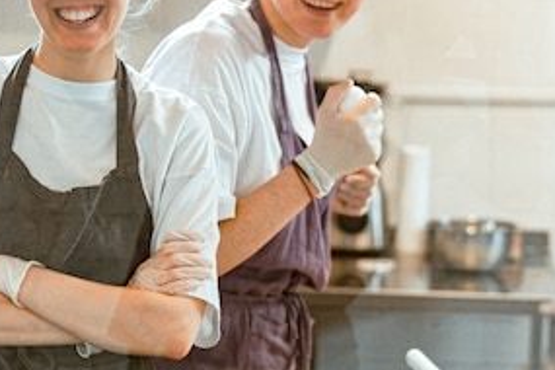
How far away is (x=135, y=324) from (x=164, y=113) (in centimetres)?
26

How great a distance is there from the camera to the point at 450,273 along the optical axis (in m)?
2.54

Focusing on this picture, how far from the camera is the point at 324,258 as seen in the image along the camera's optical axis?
80.7 inches

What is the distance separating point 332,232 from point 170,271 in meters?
0.60

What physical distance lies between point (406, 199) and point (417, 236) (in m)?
0.08

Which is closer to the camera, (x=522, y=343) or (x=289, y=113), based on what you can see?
(x=289, y=113)

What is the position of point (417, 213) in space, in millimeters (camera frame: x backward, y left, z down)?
(-2549, -241, 49)

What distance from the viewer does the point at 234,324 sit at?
194cm

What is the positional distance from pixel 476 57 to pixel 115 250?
881 mm

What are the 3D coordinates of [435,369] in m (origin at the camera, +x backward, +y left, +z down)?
(-2.27, -0.24, 0.28)

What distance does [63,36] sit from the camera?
1782 mm

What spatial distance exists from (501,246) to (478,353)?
0.22 m

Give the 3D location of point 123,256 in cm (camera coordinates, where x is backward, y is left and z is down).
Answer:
(-179, 19, 9)

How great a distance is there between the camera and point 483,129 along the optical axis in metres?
2.53

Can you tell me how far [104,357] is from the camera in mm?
1808

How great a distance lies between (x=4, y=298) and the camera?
177 centimetres

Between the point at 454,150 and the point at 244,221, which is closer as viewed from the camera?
the point at 244,221

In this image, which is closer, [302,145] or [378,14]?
[302,145]

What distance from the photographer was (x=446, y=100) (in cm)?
248

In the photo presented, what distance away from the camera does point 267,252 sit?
1.94m

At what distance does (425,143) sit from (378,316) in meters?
0.31
